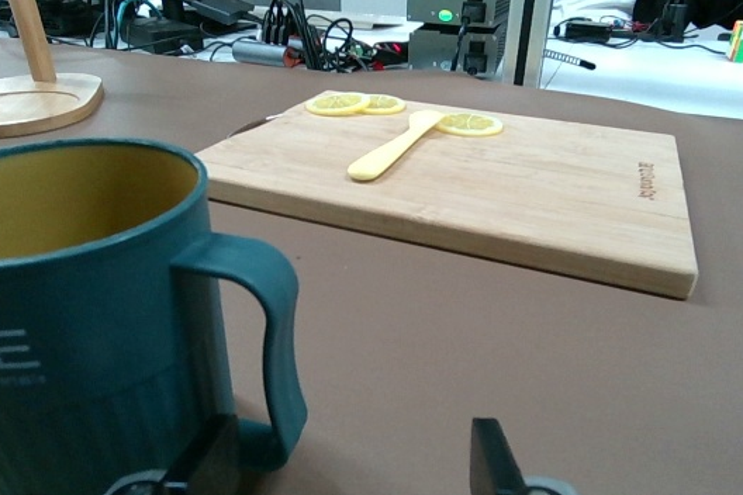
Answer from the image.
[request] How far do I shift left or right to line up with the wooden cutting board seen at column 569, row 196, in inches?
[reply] 4.9 inches to the right.
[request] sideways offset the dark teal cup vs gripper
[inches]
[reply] 2.4 inches to the left.
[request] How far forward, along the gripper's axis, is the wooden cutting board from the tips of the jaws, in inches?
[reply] 7.4 inches.
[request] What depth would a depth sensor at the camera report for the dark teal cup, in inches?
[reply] 4.7 inches.
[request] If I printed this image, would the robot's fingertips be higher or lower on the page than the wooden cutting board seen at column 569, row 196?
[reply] Lower.
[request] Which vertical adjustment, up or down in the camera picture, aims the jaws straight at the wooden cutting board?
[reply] Up.
